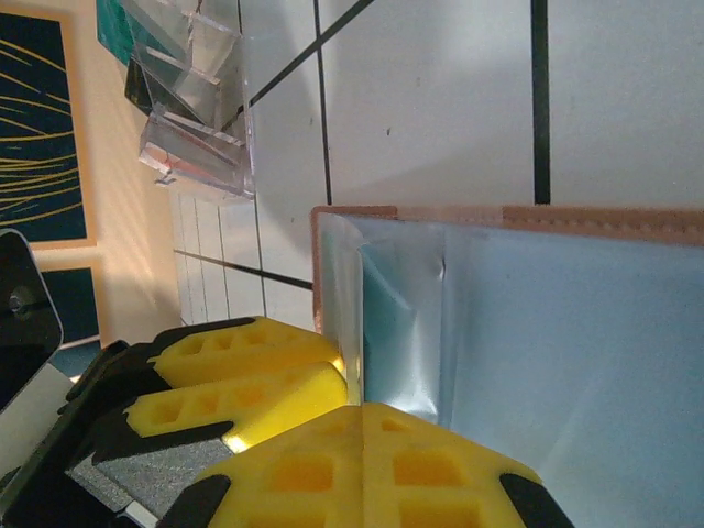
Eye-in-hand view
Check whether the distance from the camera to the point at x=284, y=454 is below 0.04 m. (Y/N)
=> N
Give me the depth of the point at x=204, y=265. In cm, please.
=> 43.2
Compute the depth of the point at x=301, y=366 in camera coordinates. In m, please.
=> 0.137
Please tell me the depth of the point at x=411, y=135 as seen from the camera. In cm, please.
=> 12.7
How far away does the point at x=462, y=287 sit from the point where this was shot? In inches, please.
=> 4.3
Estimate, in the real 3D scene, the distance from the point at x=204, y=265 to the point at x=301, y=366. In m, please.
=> 0.325
